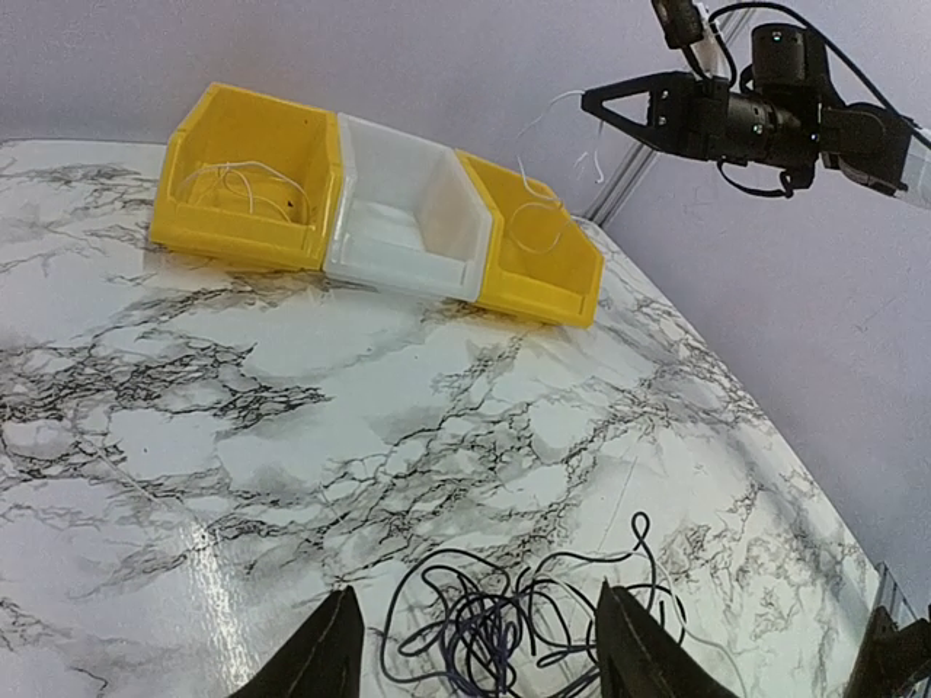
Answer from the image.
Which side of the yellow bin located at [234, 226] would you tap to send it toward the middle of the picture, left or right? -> left
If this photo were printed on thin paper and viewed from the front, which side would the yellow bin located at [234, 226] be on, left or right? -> left
